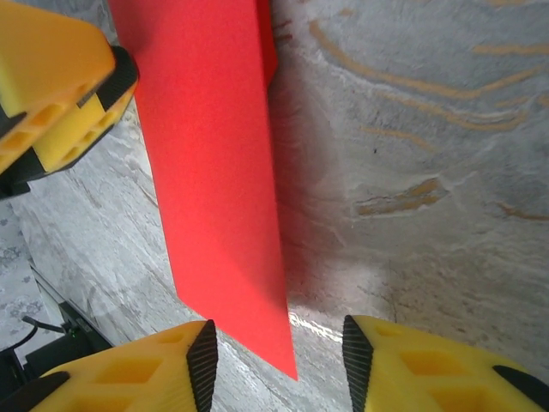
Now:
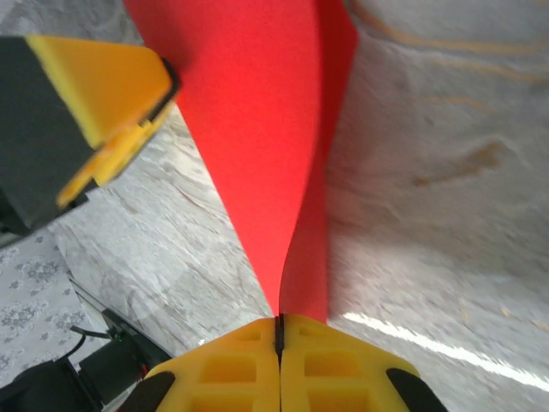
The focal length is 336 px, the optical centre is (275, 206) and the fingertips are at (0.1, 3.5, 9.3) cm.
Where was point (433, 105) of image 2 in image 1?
[380, 136]
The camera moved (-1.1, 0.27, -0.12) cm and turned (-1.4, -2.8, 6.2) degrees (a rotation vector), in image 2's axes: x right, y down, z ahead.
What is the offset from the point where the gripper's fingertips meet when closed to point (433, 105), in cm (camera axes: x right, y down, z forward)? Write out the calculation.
Match in image 1: (380, 136)
Lens distortion: small
Without the rotation = (380, 136) rotated by (1.4, 2.8, -6.2) degrees = (390, 114)
Disparity in x = 390 - 433 = -43 px
Pixels from centre = 390 - 275 = 115 px
Depth = (focal length · move right - pixels from centre · move ahead) / disparity = (336 · (-1.1) - 115 · (-0.12)) / (-43) = (-369.6 - (-13.8)) / (-43) = -355.8 / (-43) = 8.3 cm
Right of the camera = (x - centre x) · depth / focal length = (433 - 275) · 8.3 / 336 = 3.9 cm
Down from the camera = (y - centre y) · depth / focal length = (105 - 206) · 8.3 / 336 = -2.5 cm
From the fingertips = (right, down, depth) - fingertips = (3.9, -2.5, 8.3) - (0.1, 3.5, 9.3) = (3.8, -6.0, -1.0) cm
Between the fingers? no
